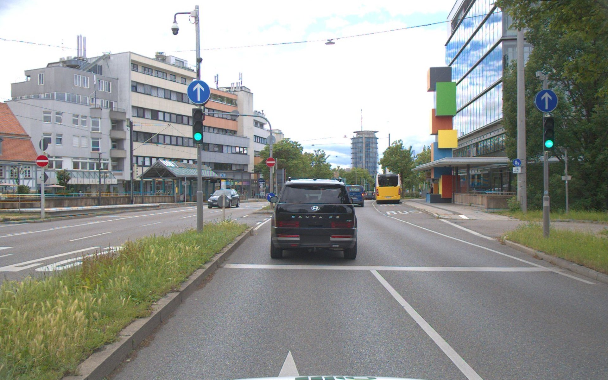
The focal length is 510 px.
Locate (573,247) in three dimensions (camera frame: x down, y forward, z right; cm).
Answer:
(124, 1099, 568)

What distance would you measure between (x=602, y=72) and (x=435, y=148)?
38265 mm

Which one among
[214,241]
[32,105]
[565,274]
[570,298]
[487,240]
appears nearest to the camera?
[570,298]

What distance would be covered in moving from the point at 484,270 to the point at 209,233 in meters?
6.77

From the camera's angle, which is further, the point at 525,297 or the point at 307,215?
the point at 307,215

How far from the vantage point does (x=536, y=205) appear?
2958cm

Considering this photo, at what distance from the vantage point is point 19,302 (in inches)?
172

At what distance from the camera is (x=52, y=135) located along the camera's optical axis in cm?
7050

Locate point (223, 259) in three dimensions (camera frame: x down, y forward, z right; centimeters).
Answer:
(141, 1040, -174)

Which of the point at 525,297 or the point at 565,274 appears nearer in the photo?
the point at 525,297

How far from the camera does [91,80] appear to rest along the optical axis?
7789 centimetres

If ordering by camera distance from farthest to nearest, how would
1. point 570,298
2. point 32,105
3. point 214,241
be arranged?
point 32,105 → point 214,241 → point 570,298

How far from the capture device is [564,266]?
10.3m

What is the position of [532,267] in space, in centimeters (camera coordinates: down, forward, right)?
(153, 1025, 448)

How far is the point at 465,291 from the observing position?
7.83 metres

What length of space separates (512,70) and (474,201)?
1023cm

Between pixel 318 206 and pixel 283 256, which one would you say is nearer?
pixel 318 206

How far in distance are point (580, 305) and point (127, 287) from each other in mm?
5892

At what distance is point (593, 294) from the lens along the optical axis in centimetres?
765

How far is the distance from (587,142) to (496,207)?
7266 mm

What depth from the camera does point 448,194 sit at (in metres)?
47.4

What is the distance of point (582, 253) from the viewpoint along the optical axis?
10115mm

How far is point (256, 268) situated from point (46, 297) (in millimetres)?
4984
